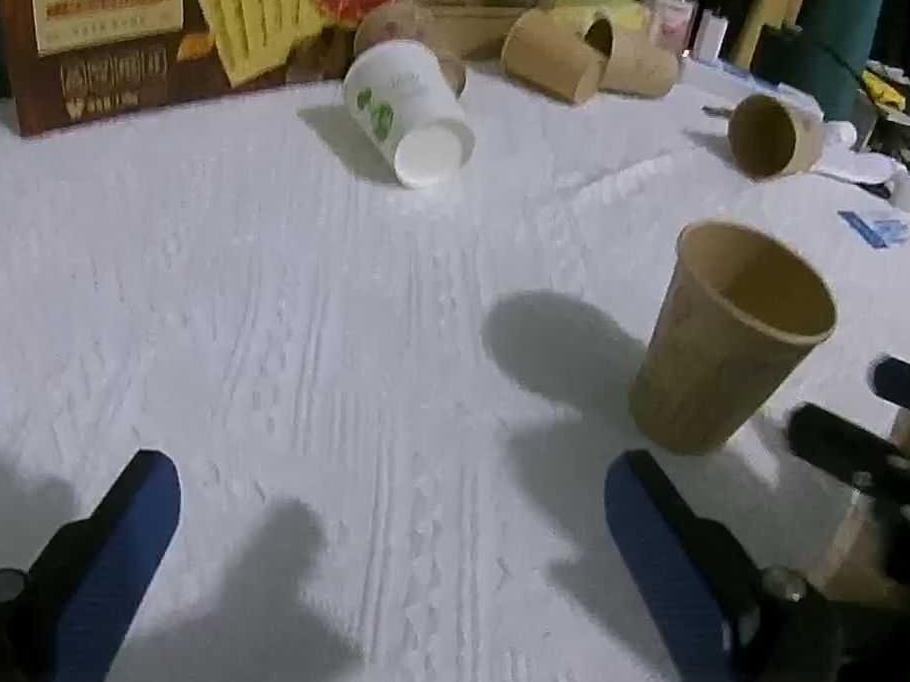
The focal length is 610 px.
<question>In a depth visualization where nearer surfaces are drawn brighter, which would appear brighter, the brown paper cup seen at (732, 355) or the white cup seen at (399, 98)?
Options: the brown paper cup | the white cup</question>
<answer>the brown paper cup</answer>
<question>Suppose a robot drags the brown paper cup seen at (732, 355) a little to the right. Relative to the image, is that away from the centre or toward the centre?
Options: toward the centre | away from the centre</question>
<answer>away from the centre</answer>
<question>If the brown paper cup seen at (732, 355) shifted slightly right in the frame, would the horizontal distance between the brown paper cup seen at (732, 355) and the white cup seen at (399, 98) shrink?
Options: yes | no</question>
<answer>no</answer>
